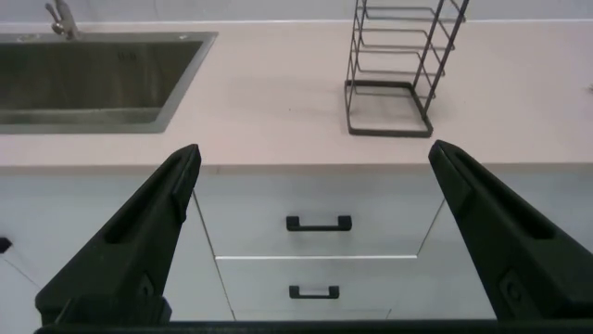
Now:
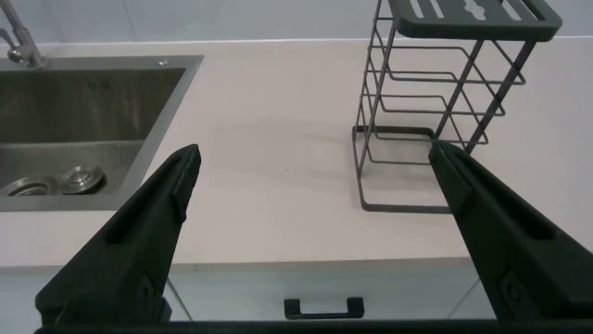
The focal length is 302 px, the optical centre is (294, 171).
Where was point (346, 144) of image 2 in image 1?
[338, 93]
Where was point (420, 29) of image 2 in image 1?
out of view
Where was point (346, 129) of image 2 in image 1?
[339, 83]
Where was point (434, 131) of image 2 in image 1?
[411, 84]
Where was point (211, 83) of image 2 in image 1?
[226, 52]
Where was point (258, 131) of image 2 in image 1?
[265, 84]
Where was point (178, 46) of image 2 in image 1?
[196, 27]
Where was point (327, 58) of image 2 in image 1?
[327, 37]
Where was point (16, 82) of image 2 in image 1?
[55, 52]
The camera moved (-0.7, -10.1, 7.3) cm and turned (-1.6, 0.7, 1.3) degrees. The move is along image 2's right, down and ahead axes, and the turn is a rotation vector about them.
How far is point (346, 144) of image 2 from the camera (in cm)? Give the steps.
Same point in image 1: (338, 93)
Lens distortion: small
With the camera's turn undone = (338, 93) rotated by (1.6, -0.7, -1.3) degrees = (333, 83)
Shift in y = 83 - 144 = -61 px
Pixels from centre = 83 - 171 = -88 px
Depth = (focal length * move down - pixels from centre * move ahead) / shift = (302 * (-10.1) - (-88) * 7.3) / (-61) = (-3050.2 - (-642.4)) / (-61) = -2407.8 / (-61) = 39.5 cm
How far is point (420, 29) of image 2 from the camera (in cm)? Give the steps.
Same point in image 1: out of view, so can't triangulate
Estimated depth ≈ 19.9 cm
